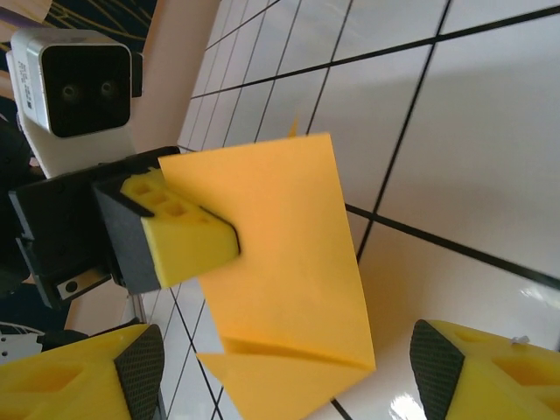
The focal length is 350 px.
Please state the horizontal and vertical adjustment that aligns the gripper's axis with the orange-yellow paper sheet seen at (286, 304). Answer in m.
0.001 meters to the right, 0.027 meters down.
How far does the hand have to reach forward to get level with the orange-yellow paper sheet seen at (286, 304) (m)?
0.046 meters.
